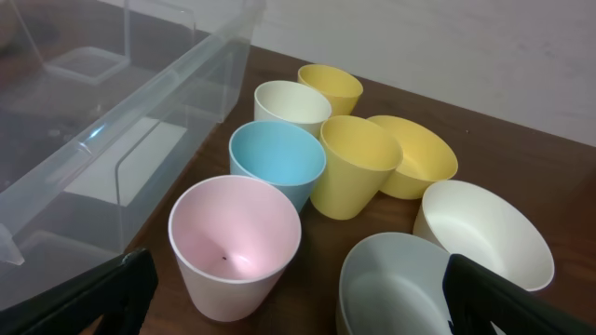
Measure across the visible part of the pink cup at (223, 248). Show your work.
True size ≈ 7.2 cm
Endpoints: (179, 265), (299, 222)
Size in the image = √((299 − 179)² + (265 − 222)²) = 127 px
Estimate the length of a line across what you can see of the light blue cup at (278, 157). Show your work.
True size ≈ 7.4 cm
Endpoints: (234, 133), (317, 179)
Size in the image = √((317 − 234)² + (179 − 133)²) = 95 px
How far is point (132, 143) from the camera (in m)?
0.175
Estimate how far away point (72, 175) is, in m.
0.121
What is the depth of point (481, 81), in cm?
55.2
